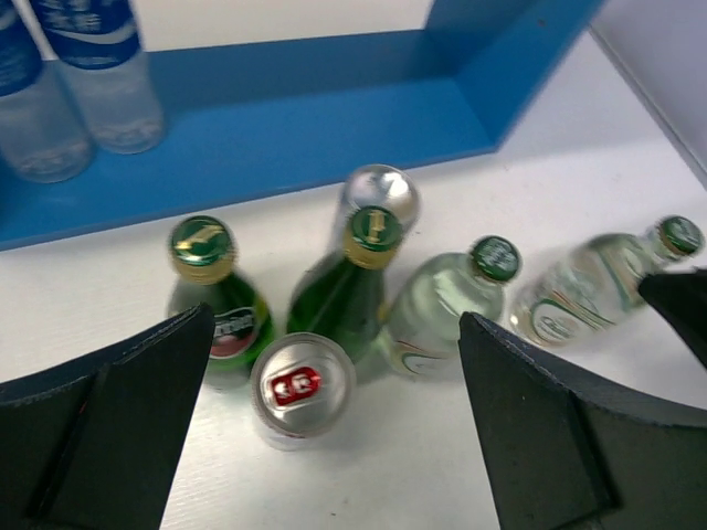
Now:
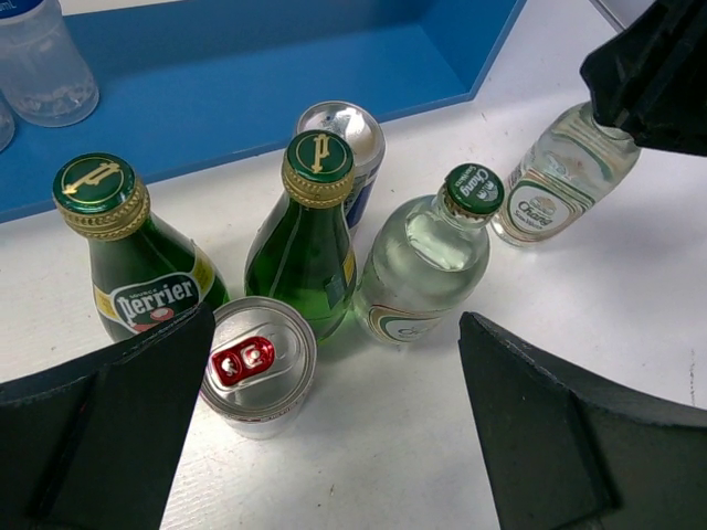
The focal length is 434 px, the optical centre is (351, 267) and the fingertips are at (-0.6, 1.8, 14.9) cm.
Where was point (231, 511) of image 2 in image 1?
[256, 513]
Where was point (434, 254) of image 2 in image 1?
[455, 304]
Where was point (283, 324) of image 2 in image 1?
[329, 358]
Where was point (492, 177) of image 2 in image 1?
[513, 250]
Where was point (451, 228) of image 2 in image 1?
[473, 286]
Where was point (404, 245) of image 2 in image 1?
[430, 293]
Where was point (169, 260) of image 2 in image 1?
[239, 298]
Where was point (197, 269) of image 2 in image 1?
[256, 304]
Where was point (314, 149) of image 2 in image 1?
[369, 222]
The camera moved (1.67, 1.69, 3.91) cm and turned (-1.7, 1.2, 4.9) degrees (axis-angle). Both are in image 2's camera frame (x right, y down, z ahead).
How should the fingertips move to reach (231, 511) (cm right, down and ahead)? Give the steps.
Match in image 1: (256, 513)
Lens distortion: small
With the camera's turn undone = (256, 513) rotated by (1.7, -1.2, -4.9) degrees = (269, 505)
Parallax in x = 269 - 231 = 38 px
Pixels from centre = 269 - 351 = -82 px
Depth = (focal length * move right - pixels from centre * move ahead) / parallax = (434 * 1.67 - (-82) * 3.91) / 38 = (724.78 - (-320.62)) / 38 = 1045.4 / 38 = 27.5 cm
Right of the camera: about -7.8 cm
Down from the camera: about 15.6 cm
From the fingertips = (right, down, depth) - fingertips = (-7.8, 15.6, 27.5) - (-0.6, 1.8, 14.9) = (-7.2, 13.8, 12.6) cm
If I closed now, would that point be between the fingertips? no
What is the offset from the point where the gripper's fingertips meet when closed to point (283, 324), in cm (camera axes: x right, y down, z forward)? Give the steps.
Match in image 1: (329, 358)
Lens distortion: small
With the camera's turn undone = (329, 358) rotated by (1.7, -1.2, -4.9) degrees = (327, 347)
Parallax in x = 327 - 283 = 44 px
Pixels from centre = 327 - 351 = -24 px
Depth = (focal length * move right - pixels from centre * move ahead) / parallax = (434 * 1.67 - (-24) * 3.91) / 44 = (724.78 - (-93.84)) / 44 = 818.62 / 44 = 18.6 cm
Right of the camera = (x - centre x) * depth / focal length = (283 - 351) * 18.6 / 434 = -2.9 cm
Down from the camera = (y - centre y) * depth / focal length = (324 - 267) * 18.6 / 434 = 2.4 cm
From the fingertips = (right, down, depth) - fingertips = (-2.9, 2.4, 18.6) - (-0.6, 1.8, 14.9) = (-2.3, 0.6, 3.7) cm
If I closed now, would that point be between the fingertips? no
